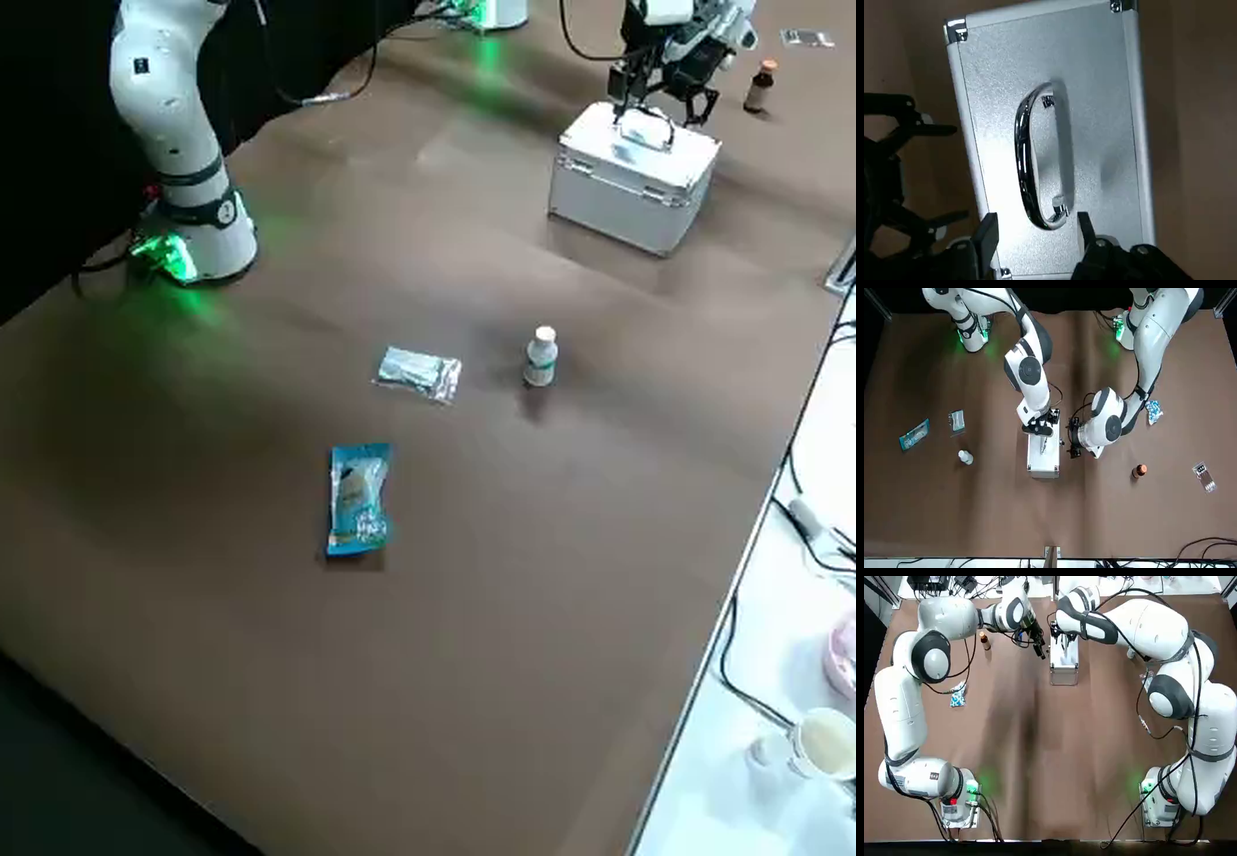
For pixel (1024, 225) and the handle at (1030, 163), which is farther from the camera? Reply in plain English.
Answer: Pixel (1024, 225), by depth.
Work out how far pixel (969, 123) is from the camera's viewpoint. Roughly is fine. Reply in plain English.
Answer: About 19 centimeters from the camera.
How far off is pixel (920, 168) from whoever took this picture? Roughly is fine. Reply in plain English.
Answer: Around 38 centimeters.
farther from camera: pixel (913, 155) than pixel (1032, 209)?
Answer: Yes
